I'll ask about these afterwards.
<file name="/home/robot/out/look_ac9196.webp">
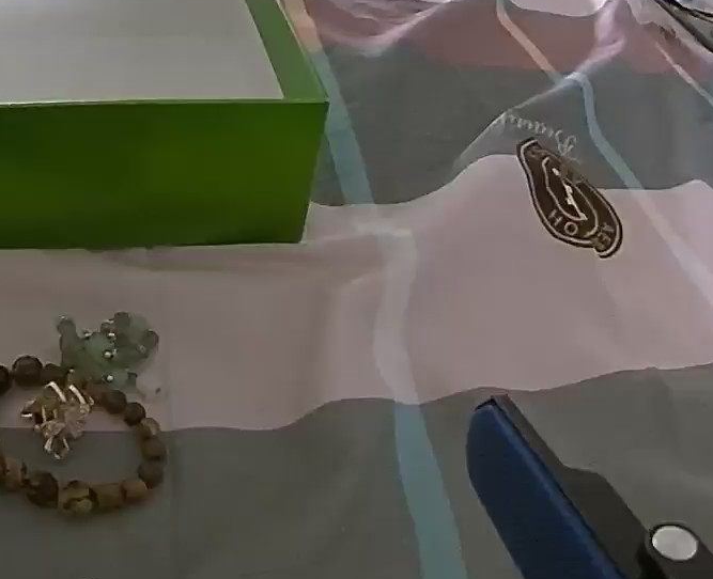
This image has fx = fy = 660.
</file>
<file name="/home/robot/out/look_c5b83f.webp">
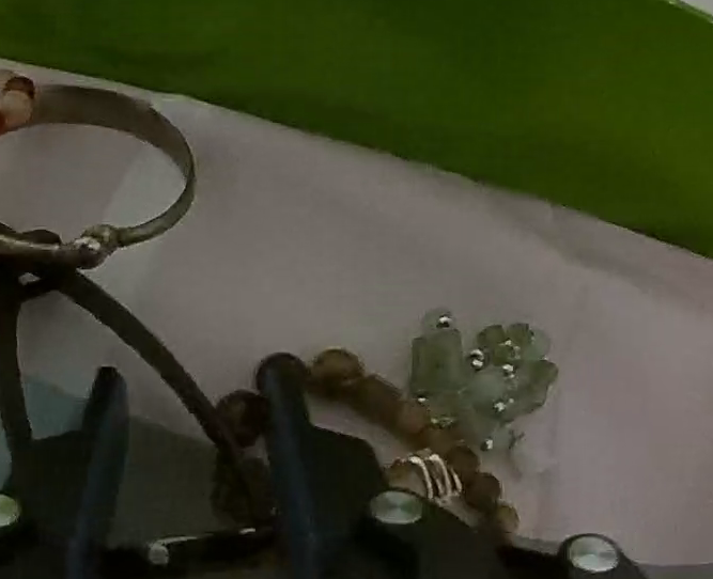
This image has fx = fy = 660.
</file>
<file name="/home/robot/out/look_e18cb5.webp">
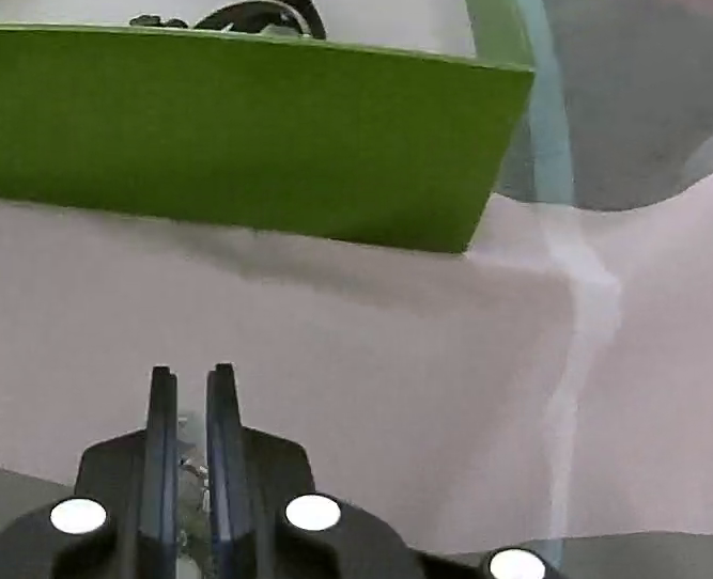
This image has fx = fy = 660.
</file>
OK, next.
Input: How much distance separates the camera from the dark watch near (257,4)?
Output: Relative to the camera, the dark watch near (257,4) sits at a depth of 233 millimeters.
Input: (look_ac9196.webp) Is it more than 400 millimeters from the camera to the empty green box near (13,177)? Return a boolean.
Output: false
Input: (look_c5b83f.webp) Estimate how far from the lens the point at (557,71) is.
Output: The point at (557,71) has a depth from the camera of 138 millimeters.
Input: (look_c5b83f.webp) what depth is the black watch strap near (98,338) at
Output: Seen from the camera, the black watch strap near (98,338) lies at a depth of 138 millimeters.
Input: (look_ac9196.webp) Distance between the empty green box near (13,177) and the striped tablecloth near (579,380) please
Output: The distance from the empty green box near (13,177) to the striped tablecloth near (579,380) is 250 millimeters.
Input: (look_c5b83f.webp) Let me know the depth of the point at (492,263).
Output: The distance between the lens and the point at (492,263) is 165 millimeters.
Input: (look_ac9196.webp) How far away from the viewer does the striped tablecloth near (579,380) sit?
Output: The camera depth at the striped tablecloth near (579,380) is 278 millimeters.
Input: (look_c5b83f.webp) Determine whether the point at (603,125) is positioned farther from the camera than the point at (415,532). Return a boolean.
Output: true
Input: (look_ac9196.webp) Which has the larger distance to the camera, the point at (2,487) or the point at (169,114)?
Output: Comparing how far the point at (2,487) and the point at (169,114) are from the camera, the farther is the point at (169,114).
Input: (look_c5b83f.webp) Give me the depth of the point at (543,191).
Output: The photo places the point at (543,191) at a depth of 175 millimeters.
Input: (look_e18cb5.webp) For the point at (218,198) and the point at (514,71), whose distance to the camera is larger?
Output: Of the point at (218,198) and the point at (514,71), the more remote from the camera is the point at (218,198).
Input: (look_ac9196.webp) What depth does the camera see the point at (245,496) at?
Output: The camera depth at the point at (245,496) is 210 millimeters.
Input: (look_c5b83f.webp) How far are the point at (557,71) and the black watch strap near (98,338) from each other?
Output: From the point at (557,71) to the black watch strap near (98,338) it is 119 millimeters.
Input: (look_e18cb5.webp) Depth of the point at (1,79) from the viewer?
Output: The point at (1,79) appears at a camera distance of 150 millimeters.
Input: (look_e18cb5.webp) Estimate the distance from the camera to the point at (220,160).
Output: The point at (220,160) has a depth from the camera of 176 millimeters.
